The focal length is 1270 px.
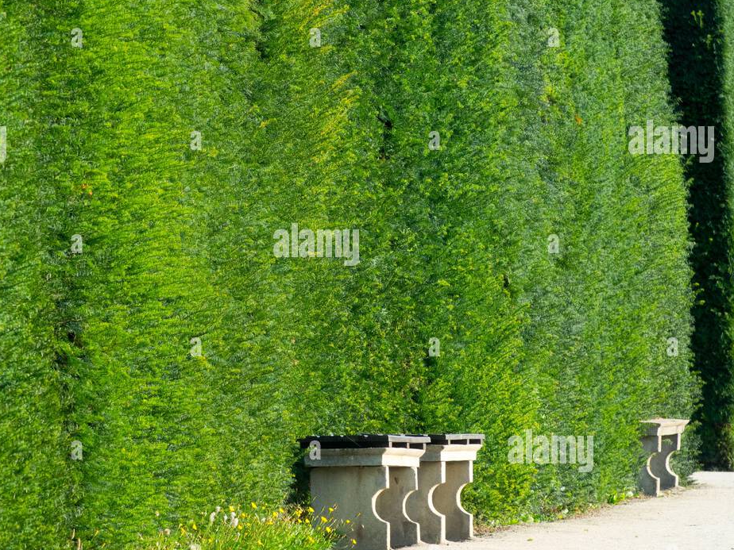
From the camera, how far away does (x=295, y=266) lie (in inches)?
429

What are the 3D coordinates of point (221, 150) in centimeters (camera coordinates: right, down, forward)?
(-114, -97, 987)

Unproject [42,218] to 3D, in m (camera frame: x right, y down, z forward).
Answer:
(-2.02, -0.35, 7.81)

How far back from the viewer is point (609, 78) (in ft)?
53.8

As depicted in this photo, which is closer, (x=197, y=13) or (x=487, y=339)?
(x=197, y=13)

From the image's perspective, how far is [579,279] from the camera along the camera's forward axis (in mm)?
14853

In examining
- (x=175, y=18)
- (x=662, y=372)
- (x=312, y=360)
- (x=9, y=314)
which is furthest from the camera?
(x=662, y=372)

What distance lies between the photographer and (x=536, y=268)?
1362cm

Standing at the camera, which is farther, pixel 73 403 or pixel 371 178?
pixel 371 178

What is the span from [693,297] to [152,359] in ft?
41.1

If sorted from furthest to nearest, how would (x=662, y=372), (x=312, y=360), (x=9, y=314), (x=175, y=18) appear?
(x=662, y=372), (x=312, y=360), (x=175, y=18), (x=9, y=314)

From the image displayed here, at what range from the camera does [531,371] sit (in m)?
13.1

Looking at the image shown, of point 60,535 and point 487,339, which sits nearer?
point 60,535

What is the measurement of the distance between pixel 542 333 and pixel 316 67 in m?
4.17

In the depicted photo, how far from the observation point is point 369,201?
11.9 meters

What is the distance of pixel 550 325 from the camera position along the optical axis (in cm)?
1382

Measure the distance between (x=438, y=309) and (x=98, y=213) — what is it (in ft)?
15.1

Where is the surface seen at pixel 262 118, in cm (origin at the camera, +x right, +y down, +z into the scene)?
(-87, -131, 1056)

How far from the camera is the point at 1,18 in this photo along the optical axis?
7381mm

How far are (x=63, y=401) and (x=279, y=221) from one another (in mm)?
3016

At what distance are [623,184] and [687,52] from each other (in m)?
5.35

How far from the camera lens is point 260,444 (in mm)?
10154

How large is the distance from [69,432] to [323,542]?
2.79 m
